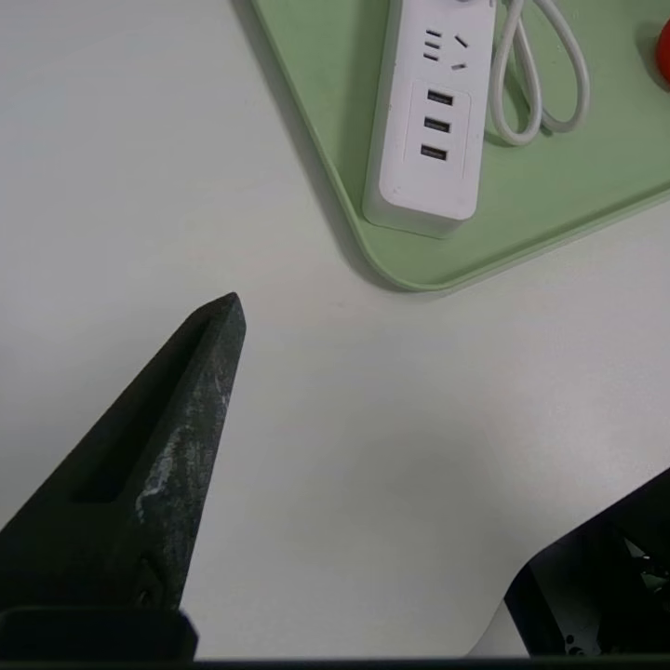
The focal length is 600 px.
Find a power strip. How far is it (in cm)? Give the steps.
Pixel: (429, 114)
Edges: (376, 108), (484, 120)
Apparent size = sqrt((484 - 376)**2 + (120 - 108)**2) = 109 px
True size ~ 5.1 cm
Distance = focal length * true size / apparent size = 600 * 5.1 / 109 = 28.1 cm
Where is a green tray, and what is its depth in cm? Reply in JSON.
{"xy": [661, 140], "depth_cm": 36.1}
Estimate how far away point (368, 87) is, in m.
0.303
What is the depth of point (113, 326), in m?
0.255
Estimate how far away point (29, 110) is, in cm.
25.5
